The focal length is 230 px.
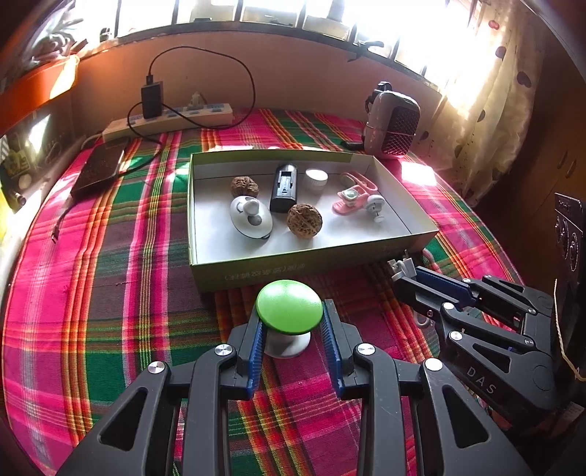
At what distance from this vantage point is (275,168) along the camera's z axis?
0.259 meters

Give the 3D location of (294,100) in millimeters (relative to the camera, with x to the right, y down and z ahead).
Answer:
(4, -365, 471)

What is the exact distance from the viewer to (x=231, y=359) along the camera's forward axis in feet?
0.246

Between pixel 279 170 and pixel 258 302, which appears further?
pixel 279 170

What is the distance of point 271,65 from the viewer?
38.3 centimetres

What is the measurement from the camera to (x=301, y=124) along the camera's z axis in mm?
426

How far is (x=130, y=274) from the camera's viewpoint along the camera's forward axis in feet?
0.491

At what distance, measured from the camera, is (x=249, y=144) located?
31.2cm

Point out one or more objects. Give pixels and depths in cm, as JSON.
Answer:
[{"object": "open cardboard box", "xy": [256, 273], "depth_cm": 15.5}, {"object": "black charger", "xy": [284, 189], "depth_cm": 21.7}]

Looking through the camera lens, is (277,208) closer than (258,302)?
No

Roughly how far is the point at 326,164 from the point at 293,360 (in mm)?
235

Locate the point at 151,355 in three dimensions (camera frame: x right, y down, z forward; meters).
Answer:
(-0.095, 0.072, 0.118)

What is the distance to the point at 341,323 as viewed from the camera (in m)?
0.097

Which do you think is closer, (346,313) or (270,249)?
(346,313)

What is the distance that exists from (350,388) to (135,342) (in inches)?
5.58

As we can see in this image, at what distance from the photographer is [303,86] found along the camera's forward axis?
445 millimetres

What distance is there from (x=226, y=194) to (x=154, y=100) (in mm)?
278

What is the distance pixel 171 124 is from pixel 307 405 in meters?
0.435
